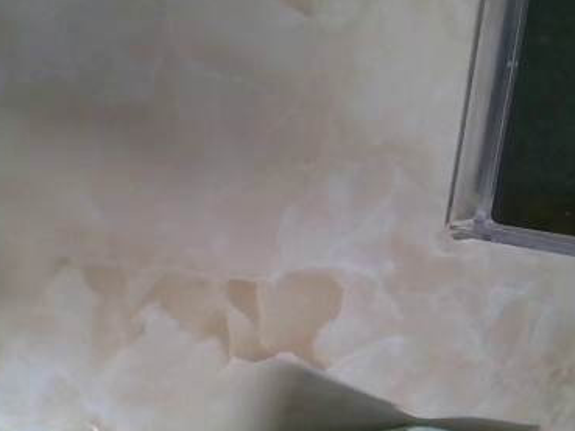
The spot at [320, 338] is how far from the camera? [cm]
17.1 centimetres.
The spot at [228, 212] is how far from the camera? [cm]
14.3 centimetres.
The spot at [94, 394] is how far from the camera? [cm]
13.0 centimetres.
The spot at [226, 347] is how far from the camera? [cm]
15.1 centimetres.
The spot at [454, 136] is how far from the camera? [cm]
18.7 centimetres.
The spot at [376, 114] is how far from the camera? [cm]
16.6 centimetres.
